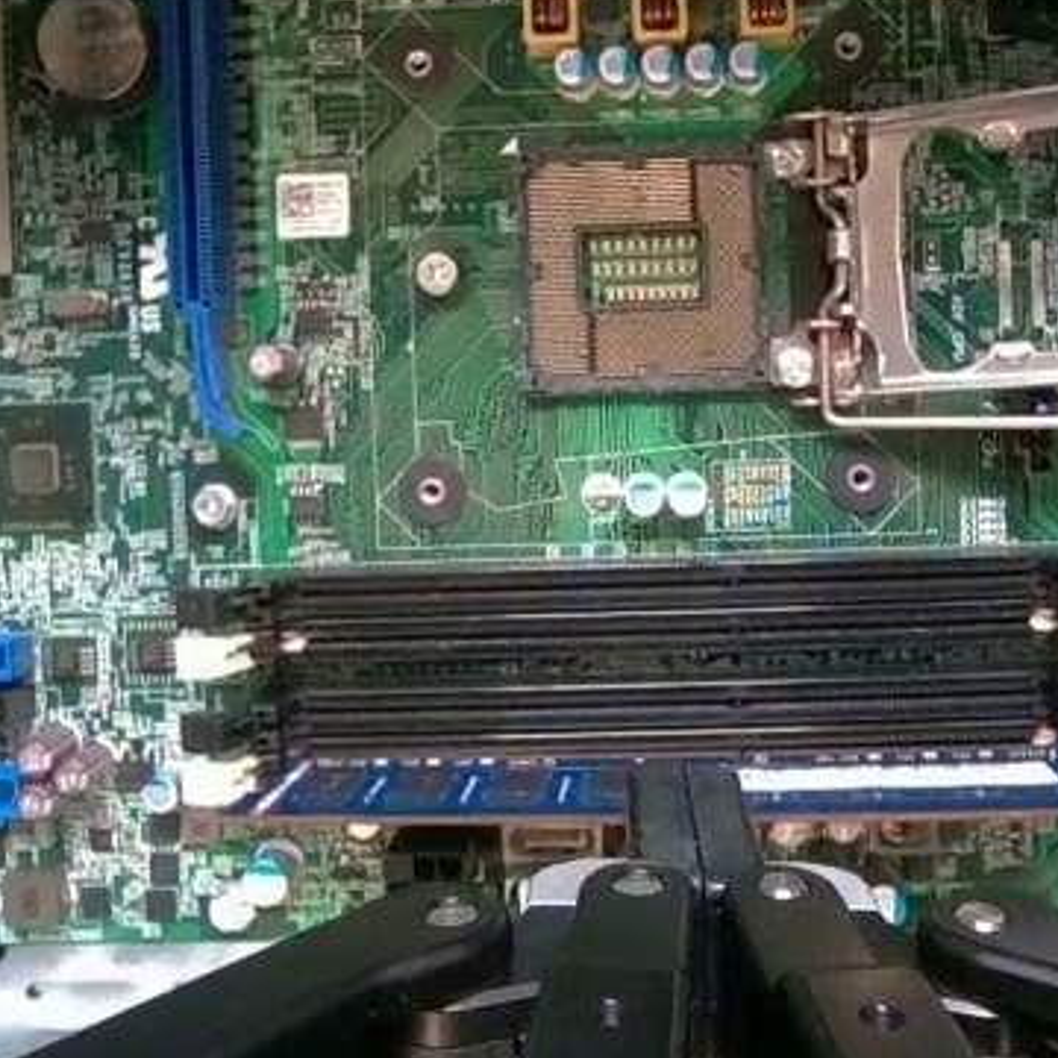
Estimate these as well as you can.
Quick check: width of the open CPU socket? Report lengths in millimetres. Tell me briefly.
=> Approximately 39 mm.
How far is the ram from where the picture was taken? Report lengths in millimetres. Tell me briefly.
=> Close to 184 mm.
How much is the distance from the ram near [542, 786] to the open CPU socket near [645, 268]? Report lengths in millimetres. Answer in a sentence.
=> It comes to 88 mm.
